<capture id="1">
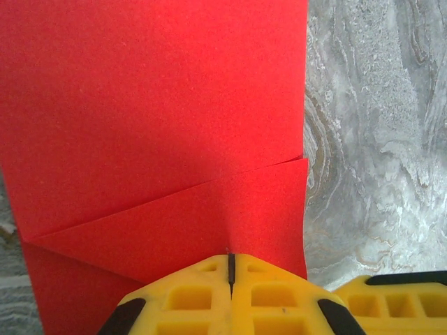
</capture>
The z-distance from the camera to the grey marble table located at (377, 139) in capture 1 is 162 millimetres.
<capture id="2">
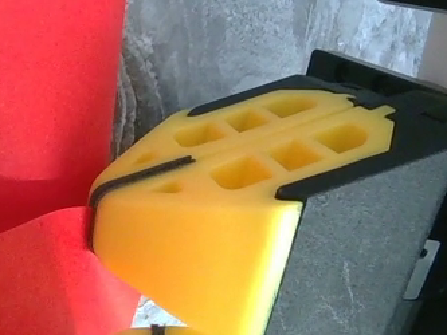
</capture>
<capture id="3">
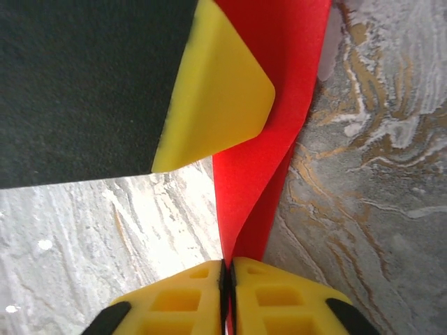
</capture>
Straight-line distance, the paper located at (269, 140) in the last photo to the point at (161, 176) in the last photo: 51 millimetres.
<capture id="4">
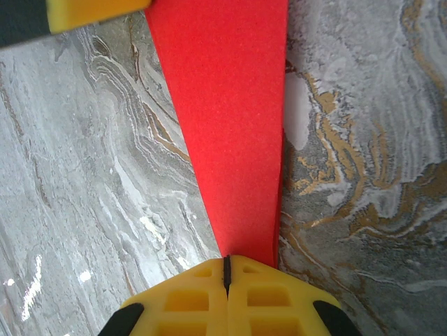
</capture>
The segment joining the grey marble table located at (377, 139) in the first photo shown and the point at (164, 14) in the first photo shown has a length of 144 millimetres.
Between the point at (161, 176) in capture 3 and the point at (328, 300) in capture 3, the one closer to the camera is the point at (328, 300) in capture 3.
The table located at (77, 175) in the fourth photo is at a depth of 149 millimetres.
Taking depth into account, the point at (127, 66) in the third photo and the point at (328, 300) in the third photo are 66 millimetres apart.
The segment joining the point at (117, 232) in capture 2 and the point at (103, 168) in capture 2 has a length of 24 millimetres.
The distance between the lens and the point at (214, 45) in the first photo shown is 75 millimetres.
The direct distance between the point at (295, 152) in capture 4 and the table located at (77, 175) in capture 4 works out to 123 millimetres.
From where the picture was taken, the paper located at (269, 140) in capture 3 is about 85 millimetres away.
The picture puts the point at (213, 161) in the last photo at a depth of 91 millimetres.
